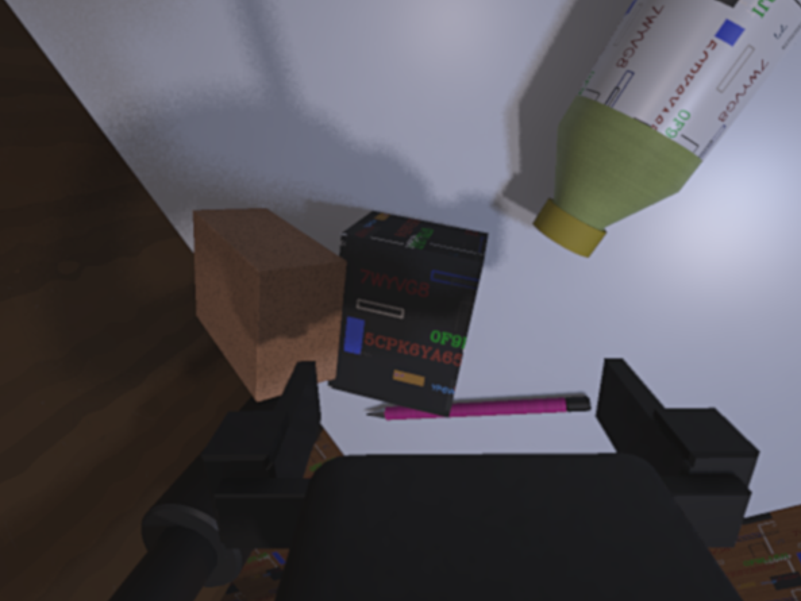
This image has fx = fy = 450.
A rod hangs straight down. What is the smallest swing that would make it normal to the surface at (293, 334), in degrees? 50°.
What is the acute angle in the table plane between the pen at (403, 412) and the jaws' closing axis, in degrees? 11°.
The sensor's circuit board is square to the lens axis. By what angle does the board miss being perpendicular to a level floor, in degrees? 64°.
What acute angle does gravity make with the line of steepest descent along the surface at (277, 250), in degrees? 0°.
